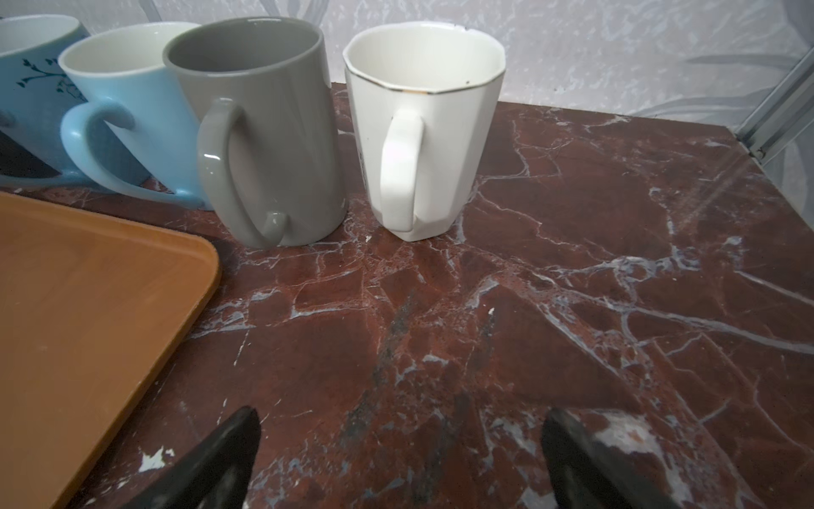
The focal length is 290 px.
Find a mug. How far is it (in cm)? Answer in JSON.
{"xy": [425, 71], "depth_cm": 18.6}
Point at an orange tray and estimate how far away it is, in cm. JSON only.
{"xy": [108, 285], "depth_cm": 19.4}
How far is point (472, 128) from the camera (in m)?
0.145
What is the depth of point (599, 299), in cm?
19.1
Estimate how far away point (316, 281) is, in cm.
20.0
